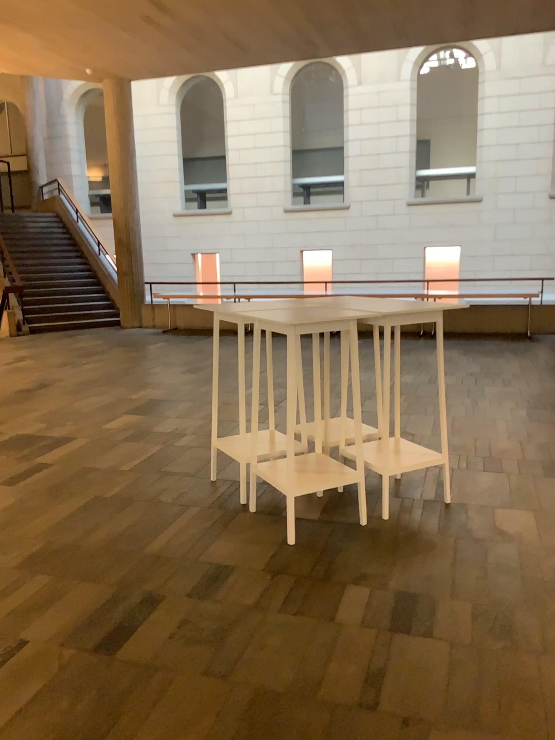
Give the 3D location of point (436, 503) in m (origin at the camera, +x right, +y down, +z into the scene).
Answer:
(0.95, 0.83, 3.63)

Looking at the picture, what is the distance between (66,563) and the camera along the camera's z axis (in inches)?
119

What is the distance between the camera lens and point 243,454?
3627 mm

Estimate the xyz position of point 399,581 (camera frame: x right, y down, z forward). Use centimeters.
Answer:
(56, 100, 281)

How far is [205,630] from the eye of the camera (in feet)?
8.12

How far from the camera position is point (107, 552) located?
3135 mm

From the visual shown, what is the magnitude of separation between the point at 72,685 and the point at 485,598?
5.56 feet

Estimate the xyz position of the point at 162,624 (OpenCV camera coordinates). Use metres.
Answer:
(-0.47, 1.07, 2.51)

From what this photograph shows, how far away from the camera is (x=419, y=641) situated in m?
2.37

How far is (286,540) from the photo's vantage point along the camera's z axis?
3.18 meters

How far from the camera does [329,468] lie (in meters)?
3.46

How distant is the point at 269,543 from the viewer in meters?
3.23

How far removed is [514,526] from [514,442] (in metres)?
1.39

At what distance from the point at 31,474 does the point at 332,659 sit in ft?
8.94

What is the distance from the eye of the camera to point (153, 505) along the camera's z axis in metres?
3.69

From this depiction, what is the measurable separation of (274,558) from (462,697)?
1.19m

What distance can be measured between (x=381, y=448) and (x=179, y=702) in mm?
1944
